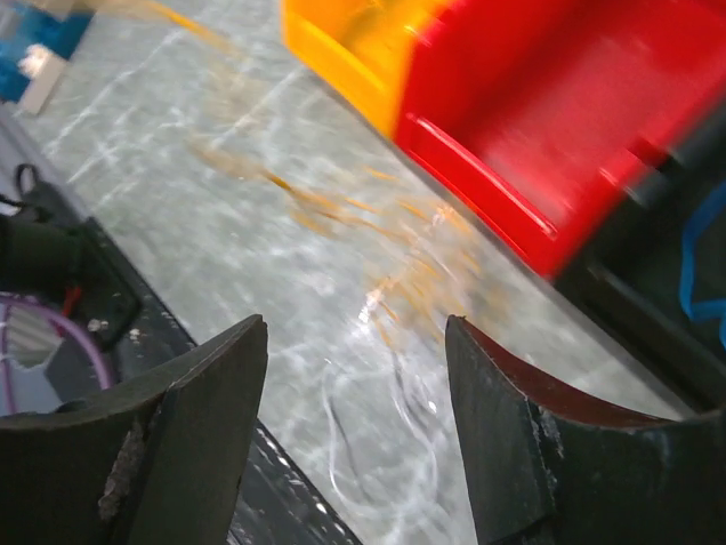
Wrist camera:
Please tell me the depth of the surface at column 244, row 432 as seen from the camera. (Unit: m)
0.123
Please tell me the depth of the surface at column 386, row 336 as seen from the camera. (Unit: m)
0.279
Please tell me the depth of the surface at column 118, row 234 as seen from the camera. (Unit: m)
0.395
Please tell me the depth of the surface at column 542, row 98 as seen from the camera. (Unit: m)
0.262
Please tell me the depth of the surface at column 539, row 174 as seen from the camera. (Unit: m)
0.256
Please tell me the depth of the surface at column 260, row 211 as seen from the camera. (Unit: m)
0.335
